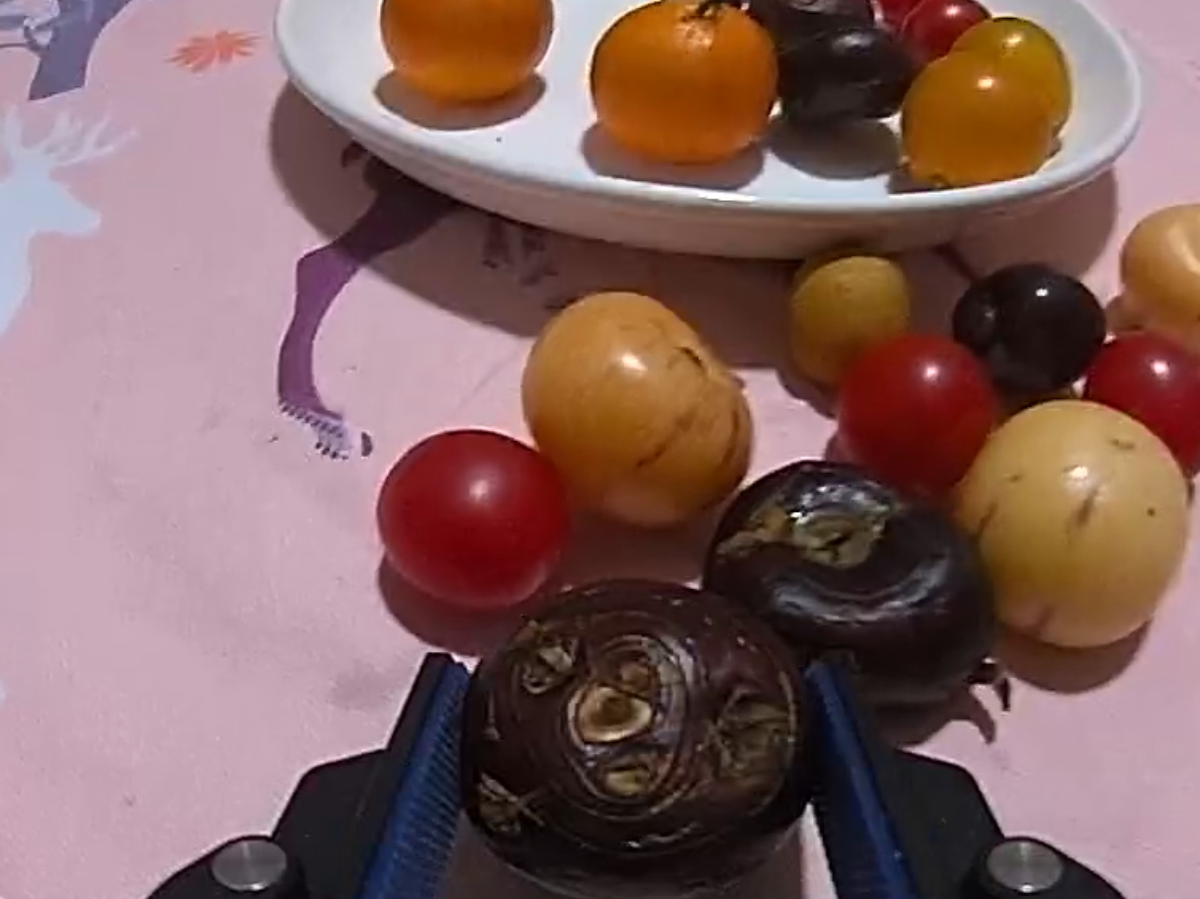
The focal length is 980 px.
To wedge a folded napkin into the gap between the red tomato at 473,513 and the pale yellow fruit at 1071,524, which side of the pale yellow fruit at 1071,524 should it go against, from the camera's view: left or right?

left

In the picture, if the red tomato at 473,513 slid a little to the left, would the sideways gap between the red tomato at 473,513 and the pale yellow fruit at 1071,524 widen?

yes

